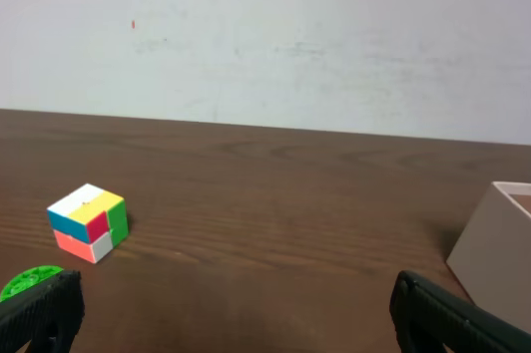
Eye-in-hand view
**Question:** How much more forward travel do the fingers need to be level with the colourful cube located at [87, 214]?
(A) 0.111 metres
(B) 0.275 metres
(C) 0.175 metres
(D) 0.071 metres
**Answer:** (C)

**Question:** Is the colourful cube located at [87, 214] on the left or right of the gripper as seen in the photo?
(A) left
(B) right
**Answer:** (A)

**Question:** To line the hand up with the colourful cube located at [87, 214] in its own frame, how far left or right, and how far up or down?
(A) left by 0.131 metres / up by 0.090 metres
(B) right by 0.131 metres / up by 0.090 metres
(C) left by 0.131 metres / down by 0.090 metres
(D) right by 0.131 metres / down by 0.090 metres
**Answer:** (C)

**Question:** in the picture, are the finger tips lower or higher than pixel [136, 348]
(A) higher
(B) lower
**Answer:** (A)

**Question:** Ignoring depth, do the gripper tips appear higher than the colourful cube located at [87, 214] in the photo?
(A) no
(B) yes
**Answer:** (A)

